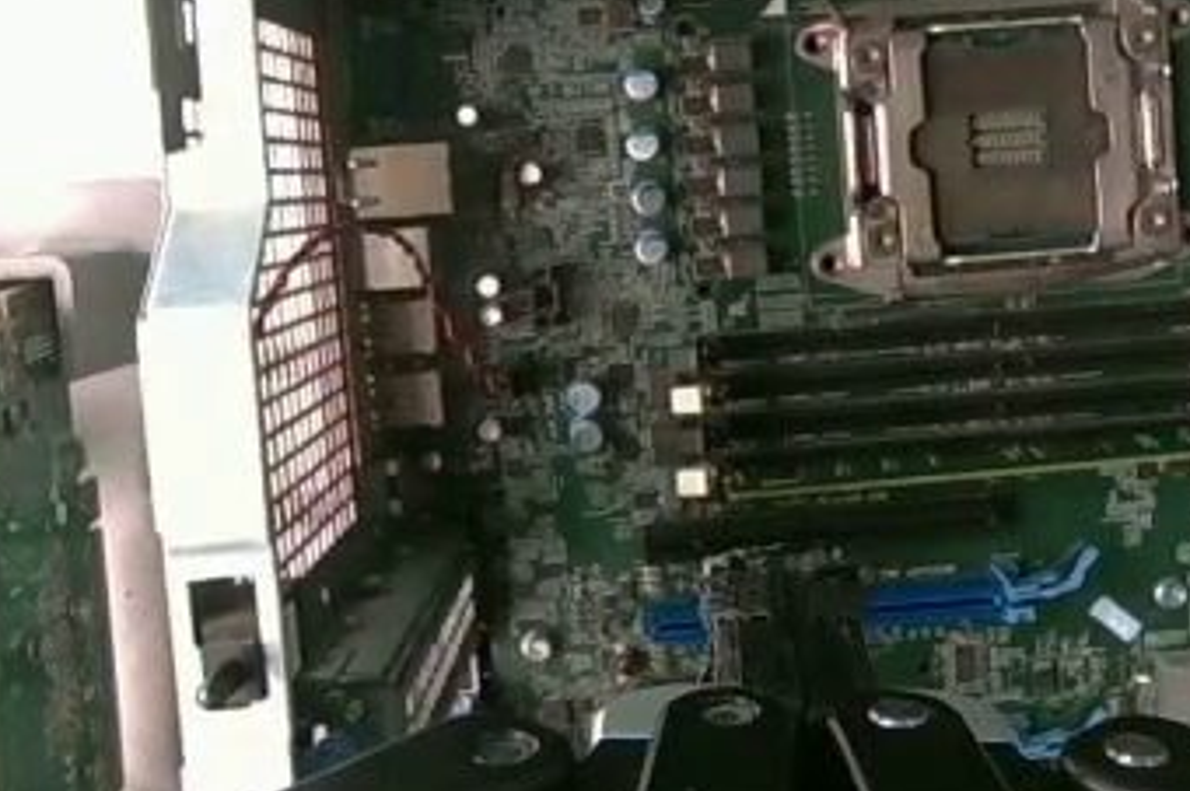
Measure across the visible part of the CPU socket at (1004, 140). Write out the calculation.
True span ≈ 8.3 cm
Edge pixels: (844, 150), (1169, 130)
Span in pixels = sqrt((1169 - 844)^2 + (150 - 130)^2) = 326 px
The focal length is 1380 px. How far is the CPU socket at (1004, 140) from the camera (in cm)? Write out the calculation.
Depth = focal length * true span / span in pixels = 1380 * 8.3 / 326 = 35.1 cm
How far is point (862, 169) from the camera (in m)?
0.347
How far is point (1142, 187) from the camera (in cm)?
34.8
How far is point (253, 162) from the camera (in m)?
0.215
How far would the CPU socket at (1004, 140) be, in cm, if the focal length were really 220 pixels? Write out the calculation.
Depth = focal length * true span / span in pixels = 220 * 8.3 / 326 = 5.6 cm
